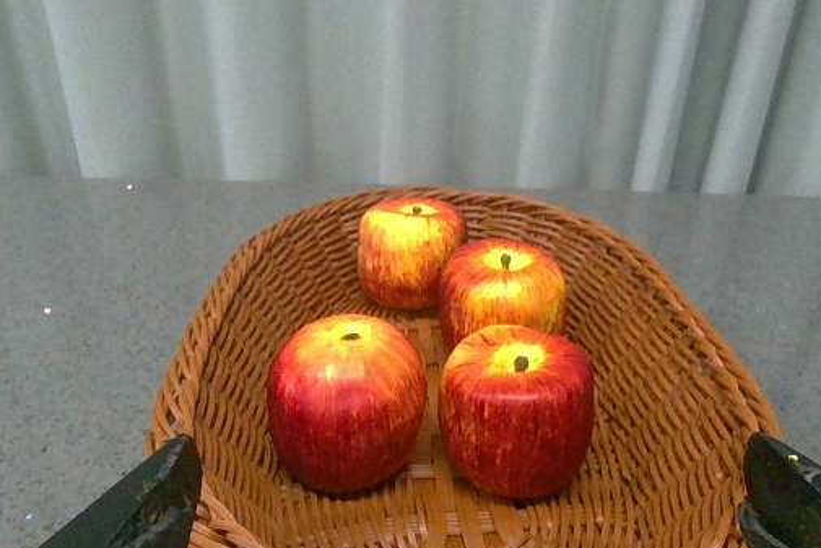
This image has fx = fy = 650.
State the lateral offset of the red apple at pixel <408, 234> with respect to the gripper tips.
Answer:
left by 5 millimetres
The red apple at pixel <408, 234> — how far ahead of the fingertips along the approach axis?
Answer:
272 millimetres
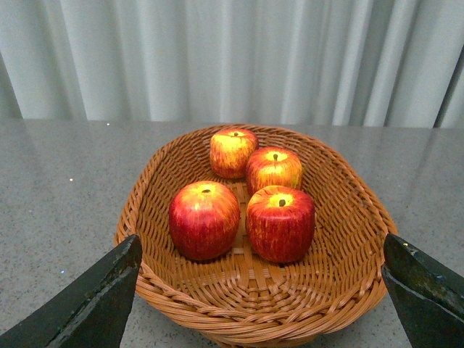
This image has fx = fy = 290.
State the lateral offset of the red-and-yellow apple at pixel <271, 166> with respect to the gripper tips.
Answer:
right by 36 millimetres
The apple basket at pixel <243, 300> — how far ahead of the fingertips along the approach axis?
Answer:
78 millimetres
